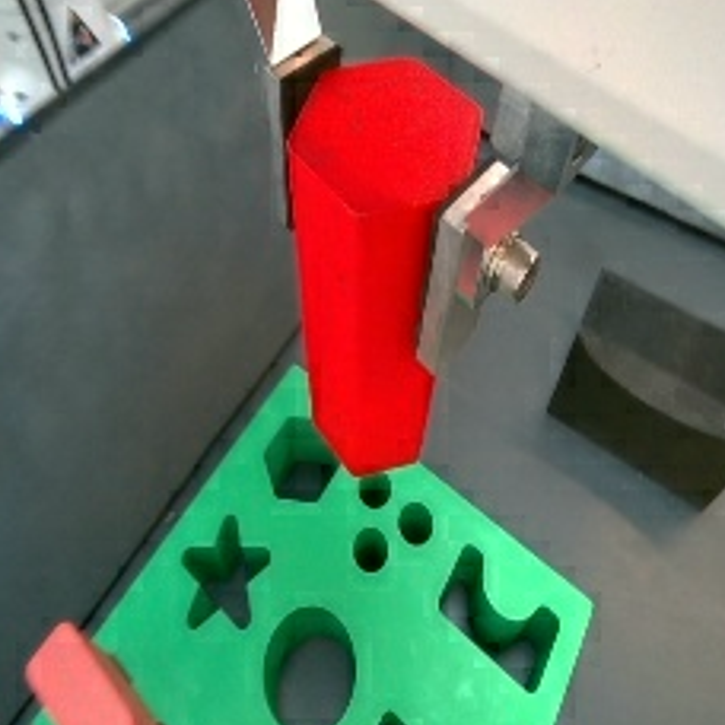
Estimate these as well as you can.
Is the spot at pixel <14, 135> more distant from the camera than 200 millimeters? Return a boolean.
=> true
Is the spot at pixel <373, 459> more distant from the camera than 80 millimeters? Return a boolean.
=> true
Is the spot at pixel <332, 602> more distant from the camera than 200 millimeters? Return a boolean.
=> true
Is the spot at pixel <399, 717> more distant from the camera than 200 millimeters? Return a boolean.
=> true
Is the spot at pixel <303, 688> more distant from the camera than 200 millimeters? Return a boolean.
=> true
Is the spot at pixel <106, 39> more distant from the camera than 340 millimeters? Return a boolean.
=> true
